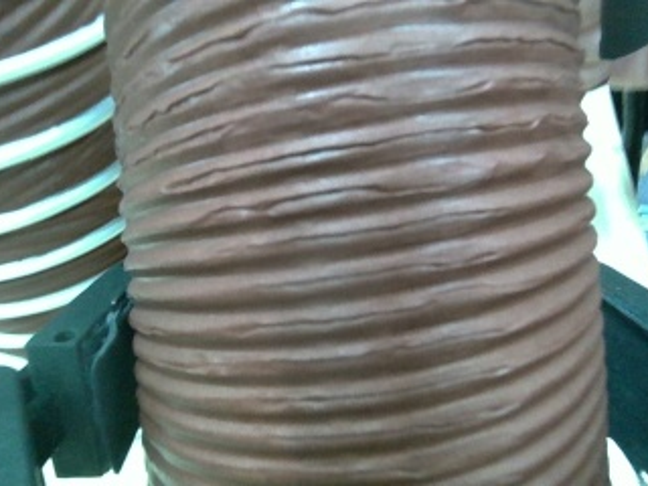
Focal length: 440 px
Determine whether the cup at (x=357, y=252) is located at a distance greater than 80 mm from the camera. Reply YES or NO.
NO
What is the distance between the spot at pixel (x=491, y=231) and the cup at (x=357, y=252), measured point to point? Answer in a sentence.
Taking depth into account, the spot at pixel (x=491, y=231) and the cup at (x=357, y=252) are 17 mm apart.
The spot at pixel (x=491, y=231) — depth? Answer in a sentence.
The spot at pixel (x=491, y=231) appears at a camera distance of 54 mm.
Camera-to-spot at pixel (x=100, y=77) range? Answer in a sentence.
The spot at pixel (x=100, y=77) is at a depth of 101 mm.
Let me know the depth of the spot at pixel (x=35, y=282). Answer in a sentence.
The range from the camera to the spot at pixel (x=35, y=282) is 112 mm.
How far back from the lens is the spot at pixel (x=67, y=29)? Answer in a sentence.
The spot at pixel (x=67, y=29) appears at a camera distance of 91 mm.
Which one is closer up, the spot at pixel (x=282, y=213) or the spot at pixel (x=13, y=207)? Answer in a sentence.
In this photo, of the spot at pixel (x=282, y=213) and the spot at pixel (x=13, y=207), the one closer to the camera is the spot at pixel (x=282, y=213).
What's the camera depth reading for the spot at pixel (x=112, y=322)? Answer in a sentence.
The photo places the spot at pixel (x=112, y=322) at a depth of 69 mm.
